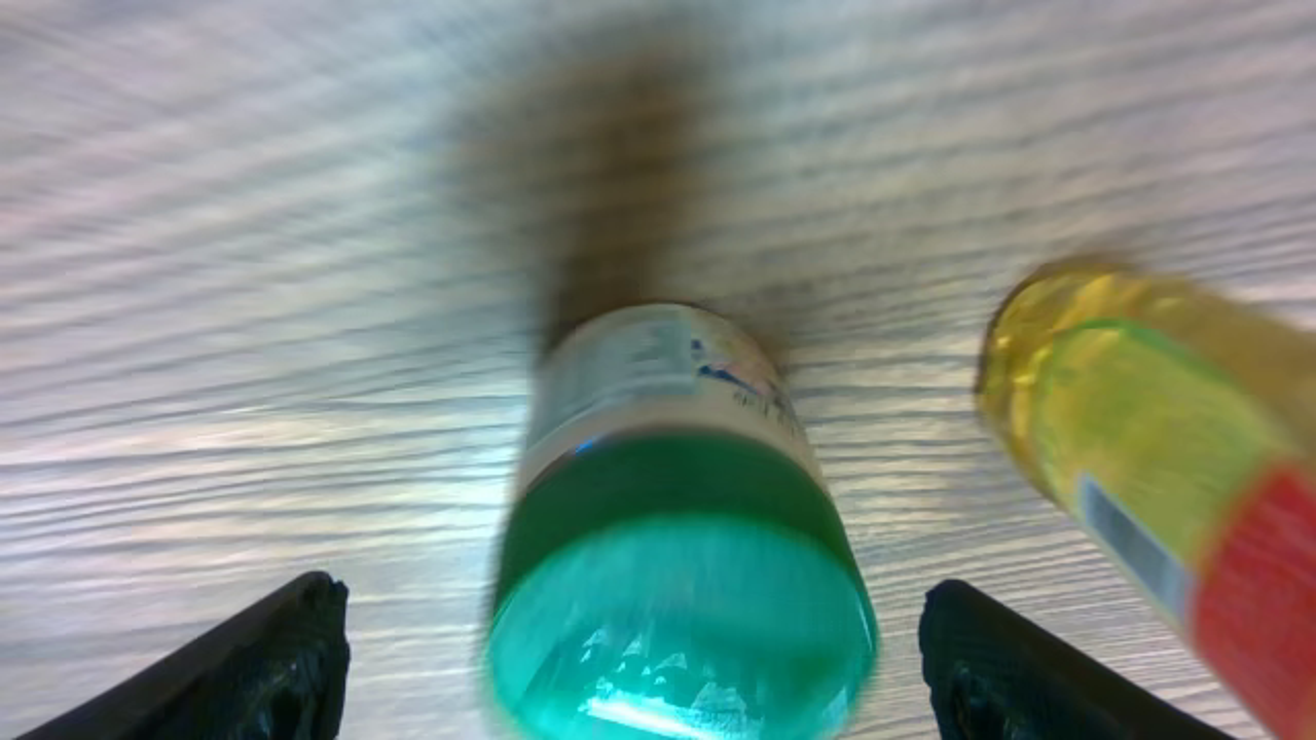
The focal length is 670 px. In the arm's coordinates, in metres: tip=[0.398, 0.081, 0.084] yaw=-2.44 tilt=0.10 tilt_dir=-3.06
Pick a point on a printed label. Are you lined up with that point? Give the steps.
Printed label: at (654, 368)
Where the gripper would land: (649, 593)
Gap right in the image ≈ 0.004 m
Gap up in the image ≈ 0.012 m
Image right, in the arm's axes = (cos(yaw), sin(yaw)) = (cos(-2.44), sin(-2.44)) = (-0.764, -0.645)
Image up, in the arm's axes = (-sin(yaw), cos(yaw)) = (0.645, -0.764)
Move = gap right * image right + gap up * image up = 0.004 * (-0.764, -0.645) + 0.012 * (0.645, -0.764) = (0.005, -0.012) m
Target = tip + move = (0.398, 0.081) + (0.005, -0.012) = (0.403, 0.069) m
Length of the move = sqrt(0.005^2 + (-0.012)^2) = 0.013 m
Lined up (within 0.02 m)? 0.013 < 0.02, so yes
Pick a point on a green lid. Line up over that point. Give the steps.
Green lid: at (683, 627)
Where the gripper would land: (649, 593)
Gap right in the image ≈ 0.005 m
Gap up in the image ≈ -0.006 m
Image right, in the arm's axes = (cos(yaw), sin(yaw)) = (cos(-2.44), sin(-2.44)) = (-0.764, -0.645)
Image up, in the arm's axes = (-sin(yaw), cos(yaw)) = (0.645, -0.764)
Move = gap right * image right + gap up * image up = 0.005 * (-0.764, -0.645) + (-0.006) * (0.645, -0.764) = (-0.008, 0.001) m
Target = tip + move = (0.398, 0.081) + (-0.008, 0.001) = (0.390, 0.082) m
Length of the move = sqrt((-0.008)^2 + 0.001^2) = 0.008 m
Already lined up (within 0.02 m)? 0.008 < 0.02, so yes
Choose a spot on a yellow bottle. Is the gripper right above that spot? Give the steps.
Yellow bottle: at (1148, 383)
Where the gripper would land: (649, 593)
Gap right in the image ≈ 0.101 m
Gap up in the image ≈ 0.011 m
Image right, in the arm's axes = (cos(yaw), sin(yaw)) = (cos(-2.44), sin(-2.44)) = (-0.764, -0.645)
Image up, in the arm's axes = (-sin(yaw), cos(yaw)) = (0.645, -0.764)
Move = gap right * image right + gap up * image up = 0.101 * (-0.764, -0.645) + 0.011 * (0.645, -0.764) = (-0.070, -0.074) m
Target = tip + move = (0.398, 0.081) + (-0.070, -0.074) = (0.328, 0.007) m
Length of the move = sqrt((-0.070)^2 + (-0.074)^2) = 0.102 m
Lined up (within 0.02 m)? 0.102 >= 0.02, so no
